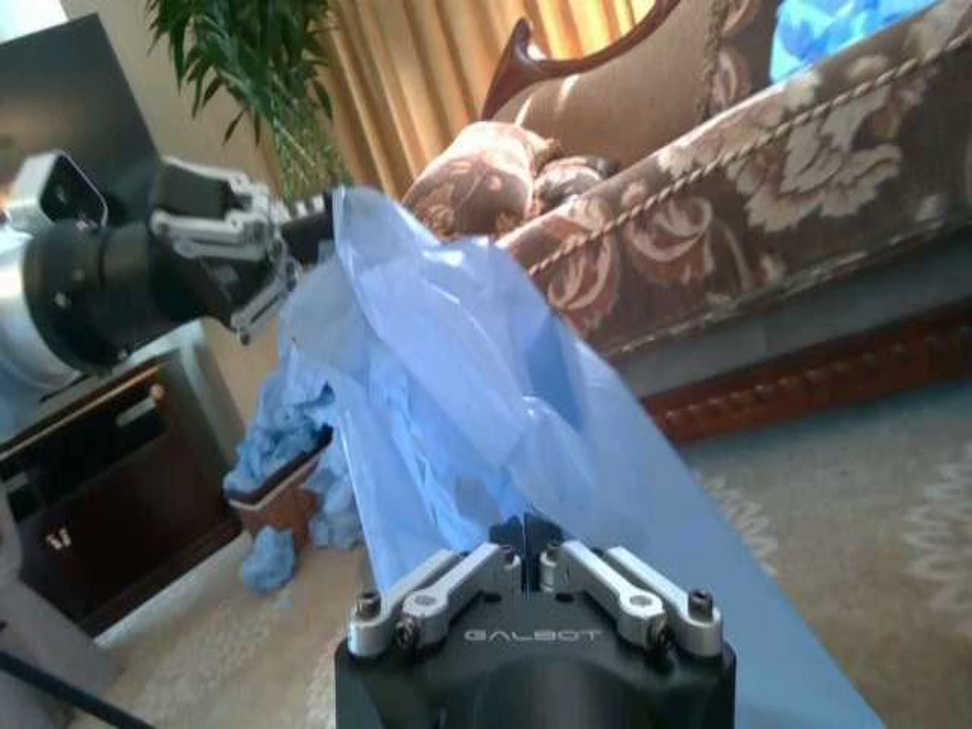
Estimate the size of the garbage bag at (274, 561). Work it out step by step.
Physical size ≈ 13.1 cm
Endpoints: (252, 549), (293, 572)
Apparent size = √((293 - 252)² + (572 - 549)²) = 47 px
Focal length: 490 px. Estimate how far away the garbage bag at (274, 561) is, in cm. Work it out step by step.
Depth = focal length × physical size / apparent size = 490 × 13.1 / 47 = 136.6 cm
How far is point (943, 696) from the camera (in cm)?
52.1
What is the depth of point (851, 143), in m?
0.668
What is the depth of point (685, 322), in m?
0.805
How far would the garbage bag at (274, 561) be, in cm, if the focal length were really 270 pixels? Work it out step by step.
Depth = focal length × physical size / apparent size = 270 × 13.1 / 47 = 75.3 cm
